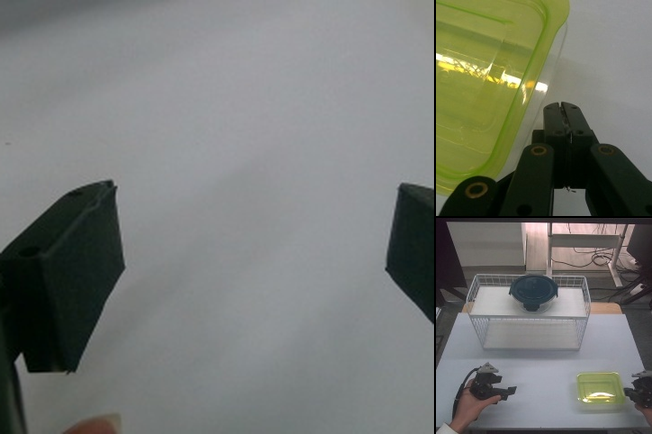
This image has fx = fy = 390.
> I want to know how far the surface at column 87, row 149 is from the camera. Tell me briefly.
It's about 16.0 cm away.
> Guess how far the surface at column 250, row 404 is from the lens. Tell me briefly.
The camera is 13.8 cm from the surface at column 250, row 404.
> The surface at column 358, row 54 to the surface at column 150, row 26, how far? Tell me briefly.
roughly 11.7 cm
> Which is nearer in depth, the surface at column 290, row 379 or the surface at column 150, row 26? Tell me briefly.
Pretty sure it's the surface at column 290, row 379.
> Along the viewing direction, how far away is the surface at column 358, row 54? Tell me briefly.
Roughly 22.1 cm from the viewpoint.
